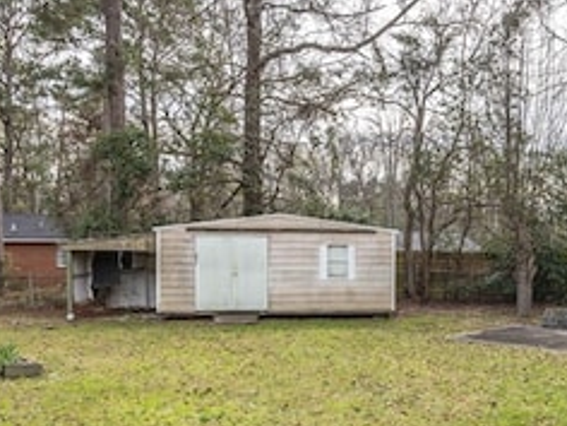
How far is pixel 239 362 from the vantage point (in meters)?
8.93

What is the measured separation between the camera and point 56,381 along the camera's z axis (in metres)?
8.20

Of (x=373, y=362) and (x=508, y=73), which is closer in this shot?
(x=373, y=362)

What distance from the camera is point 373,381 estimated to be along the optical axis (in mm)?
7277

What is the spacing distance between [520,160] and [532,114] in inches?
66.4

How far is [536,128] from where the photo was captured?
15.0 meters

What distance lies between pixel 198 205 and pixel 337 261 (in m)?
4.94

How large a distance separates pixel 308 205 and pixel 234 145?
2386mm

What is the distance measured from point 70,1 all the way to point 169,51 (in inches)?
97.0

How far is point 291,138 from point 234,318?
17.9ft

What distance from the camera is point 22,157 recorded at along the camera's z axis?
27.7 meters

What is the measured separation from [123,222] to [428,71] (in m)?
8.39

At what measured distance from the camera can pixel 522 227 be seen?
540 inches

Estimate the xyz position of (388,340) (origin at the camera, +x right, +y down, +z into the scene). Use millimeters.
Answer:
(1872, 2250, 10287)

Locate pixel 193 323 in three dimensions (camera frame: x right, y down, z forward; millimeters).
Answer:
(-1641, 2354, 13400)

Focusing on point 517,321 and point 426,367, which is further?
point 517,321

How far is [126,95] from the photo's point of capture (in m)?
17.3

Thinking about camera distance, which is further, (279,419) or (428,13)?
(428,13)

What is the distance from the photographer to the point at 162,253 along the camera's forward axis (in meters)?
13.6

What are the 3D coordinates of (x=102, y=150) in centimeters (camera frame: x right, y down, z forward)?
(-380, -135, 1592)

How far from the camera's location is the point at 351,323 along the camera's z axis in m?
12.6

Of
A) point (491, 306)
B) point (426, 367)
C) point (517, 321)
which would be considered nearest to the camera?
point (426, 367)

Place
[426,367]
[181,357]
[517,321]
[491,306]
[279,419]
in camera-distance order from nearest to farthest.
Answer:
1. [279,419]
2. [426,367]
3. [181,357]
4. [517,321]
5. [491,306]
